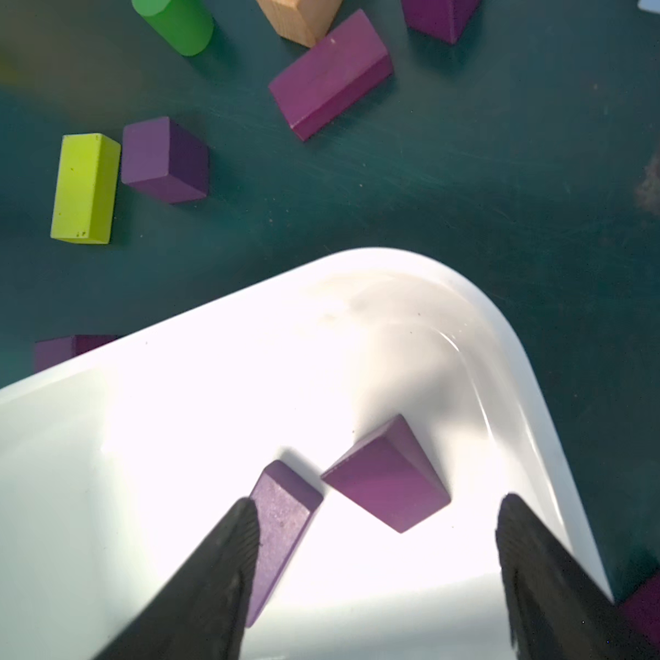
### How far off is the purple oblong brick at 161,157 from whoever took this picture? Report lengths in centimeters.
18.9 centimeters

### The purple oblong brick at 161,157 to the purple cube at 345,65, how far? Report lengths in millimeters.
102 millimeters

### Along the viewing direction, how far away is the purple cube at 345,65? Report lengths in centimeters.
18.3 centimeters

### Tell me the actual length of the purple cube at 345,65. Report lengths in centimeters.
5.8 centimeters

